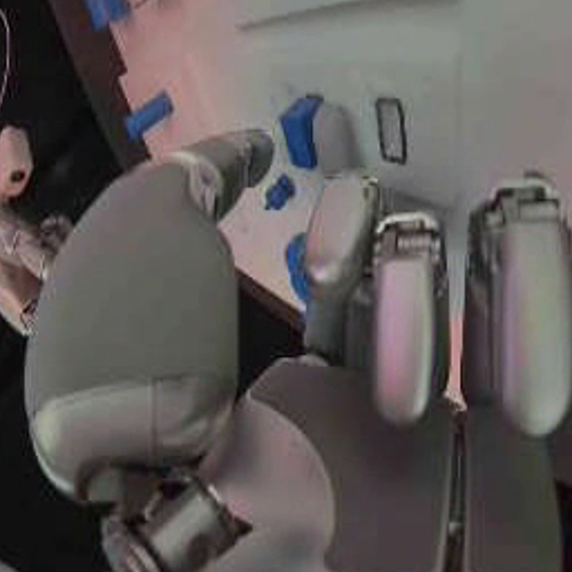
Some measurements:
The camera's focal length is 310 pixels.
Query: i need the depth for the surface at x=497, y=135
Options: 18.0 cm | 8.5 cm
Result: 8.5 cm
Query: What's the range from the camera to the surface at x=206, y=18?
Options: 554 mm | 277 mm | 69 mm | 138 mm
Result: 138 mm
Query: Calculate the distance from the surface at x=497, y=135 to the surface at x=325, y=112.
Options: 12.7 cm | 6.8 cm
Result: 6.8 cm
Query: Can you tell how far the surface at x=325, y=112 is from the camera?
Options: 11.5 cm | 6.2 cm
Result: 11.5 cm
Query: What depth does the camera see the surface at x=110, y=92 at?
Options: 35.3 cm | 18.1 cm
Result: 35.3 cm
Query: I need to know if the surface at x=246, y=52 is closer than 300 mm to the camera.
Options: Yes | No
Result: Yes
